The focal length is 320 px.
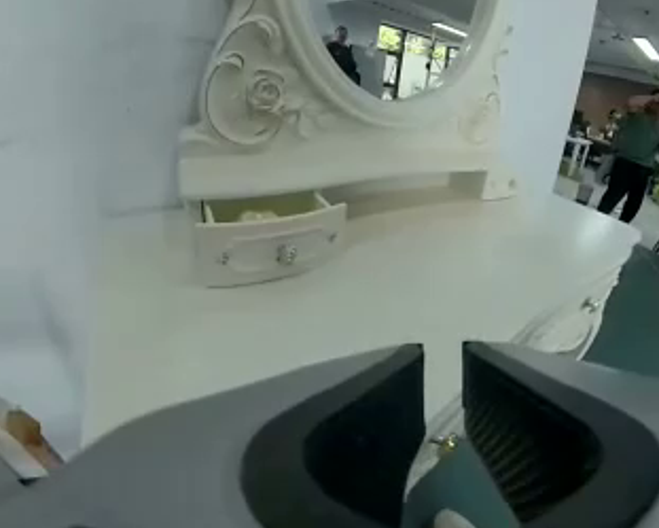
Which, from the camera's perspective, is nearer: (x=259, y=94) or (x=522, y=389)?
(x=522, y=389)

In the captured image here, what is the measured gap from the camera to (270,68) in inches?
17.85

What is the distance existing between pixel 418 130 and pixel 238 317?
52.1 cm

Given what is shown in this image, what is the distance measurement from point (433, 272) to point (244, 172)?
300mm

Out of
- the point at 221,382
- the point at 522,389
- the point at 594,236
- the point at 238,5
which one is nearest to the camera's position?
the point at 522,389

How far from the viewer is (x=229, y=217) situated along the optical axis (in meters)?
0.44

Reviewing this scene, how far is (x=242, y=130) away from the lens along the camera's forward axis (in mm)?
484

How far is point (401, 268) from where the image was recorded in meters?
0.45

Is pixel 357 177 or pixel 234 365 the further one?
pixel 357 177

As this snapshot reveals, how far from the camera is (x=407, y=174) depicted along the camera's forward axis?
0.55 m

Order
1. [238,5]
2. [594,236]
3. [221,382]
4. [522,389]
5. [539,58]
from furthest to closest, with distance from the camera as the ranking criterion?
[539,58] → [594,236] → [238,5] → [221,382] → [522,389]

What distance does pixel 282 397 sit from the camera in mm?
88

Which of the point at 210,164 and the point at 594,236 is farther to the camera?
the point at 594,236

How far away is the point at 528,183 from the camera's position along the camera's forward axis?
1.00 m

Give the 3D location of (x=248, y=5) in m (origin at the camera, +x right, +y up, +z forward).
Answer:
(-0.144, 0.365, 0.389)

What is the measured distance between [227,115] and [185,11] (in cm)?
16.7

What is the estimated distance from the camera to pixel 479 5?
53.9cm

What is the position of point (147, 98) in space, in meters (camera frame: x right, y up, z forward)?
(-0.288, 0.229, 0.438)

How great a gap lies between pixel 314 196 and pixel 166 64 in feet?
0.98

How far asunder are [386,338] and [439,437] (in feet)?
0.36

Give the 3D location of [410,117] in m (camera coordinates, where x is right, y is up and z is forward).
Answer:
(0.155, 0.300, 0.595)

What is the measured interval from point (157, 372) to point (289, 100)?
42.3cm

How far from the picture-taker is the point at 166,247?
1.492 feet
